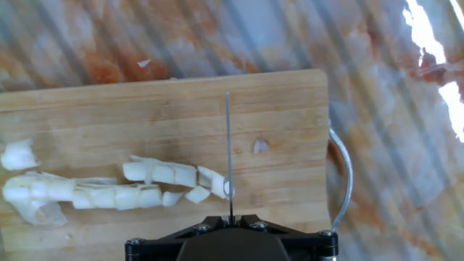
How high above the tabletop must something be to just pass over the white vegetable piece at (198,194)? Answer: about 2.8 cm
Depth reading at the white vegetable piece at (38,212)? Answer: about 30.8 cm
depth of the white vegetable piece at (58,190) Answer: about 30.5 cm
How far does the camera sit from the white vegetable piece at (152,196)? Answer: about 31.8 cm
